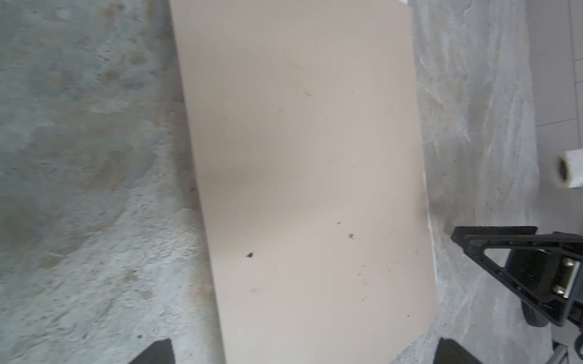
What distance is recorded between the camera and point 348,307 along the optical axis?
0.22 meters

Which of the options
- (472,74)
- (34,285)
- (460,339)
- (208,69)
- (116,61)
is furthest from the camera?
(472,74)

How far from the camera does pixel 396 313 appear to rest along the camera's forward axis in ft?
0.84

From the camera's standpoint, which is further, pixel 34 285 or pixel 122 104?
pixel 122 104

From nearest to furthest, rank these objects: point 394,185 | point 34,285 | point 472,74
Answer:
point 34,285 < point 394,185 < point 472,74

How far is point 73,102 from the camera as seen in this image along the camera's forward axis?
143 millimetres

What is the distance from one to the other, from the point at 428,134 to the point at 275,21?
0.650ft

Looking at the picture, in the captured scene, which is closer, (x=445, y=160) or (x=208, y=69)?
(x=208, y=69)

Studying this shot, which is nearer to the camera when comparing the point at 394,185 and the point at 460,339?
the point at 394,185

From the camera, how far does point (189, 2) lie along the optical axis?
17.5 cm

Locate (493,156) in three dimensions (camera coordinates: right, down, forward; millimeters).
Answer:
(292, -34, 388)

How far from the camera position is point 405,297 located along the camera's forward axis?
0.864ft

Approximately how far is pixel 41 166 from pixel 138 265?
6.1 centimetres

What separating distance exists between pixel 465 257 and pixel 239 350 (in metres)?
0.29

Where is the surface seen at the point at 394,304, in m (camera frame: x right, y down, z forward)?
(0.097, 0.109, 0.254)

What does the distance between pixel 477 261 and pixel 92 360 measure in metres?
0.30

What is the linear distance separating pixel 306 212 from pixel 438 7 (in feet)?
0.98

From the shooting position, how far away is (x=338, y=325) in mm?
217

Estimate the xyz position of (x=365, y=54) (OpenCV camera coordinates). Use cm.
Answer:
(6.7, -10.8, 25.3)

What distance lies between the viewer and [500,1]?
17.18 inches

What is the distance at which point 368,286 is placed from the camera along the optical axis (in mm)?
237

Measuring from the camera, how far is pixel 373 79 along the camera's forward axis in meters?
0.26

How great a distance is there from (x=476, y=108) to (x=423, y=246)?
0.21 metres
